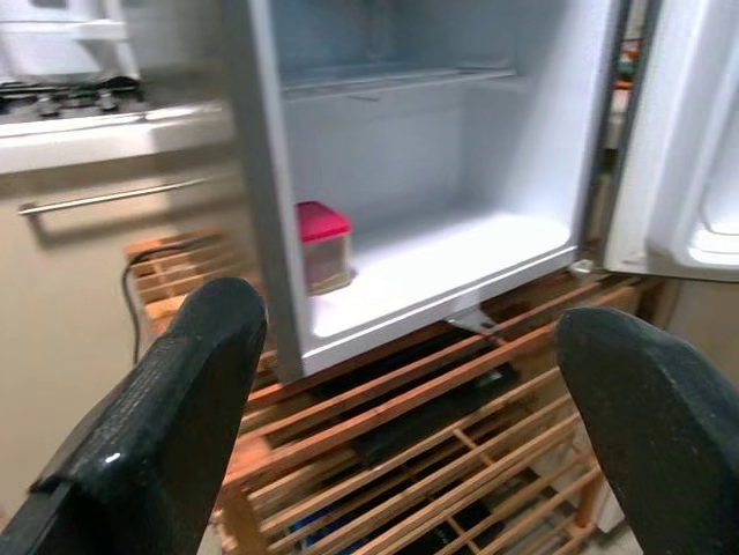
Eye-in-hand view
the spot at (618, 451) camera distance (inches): 3.2
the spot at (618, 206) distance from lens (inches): 20.1
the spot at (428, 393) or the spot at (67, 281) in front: spot at (428, 393)
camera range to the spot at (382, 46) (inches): 27.6
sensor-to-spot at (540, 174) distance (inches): 22.6
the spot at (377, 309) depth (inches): 18.1
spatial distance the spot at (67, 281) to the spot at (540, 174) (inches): 26.2
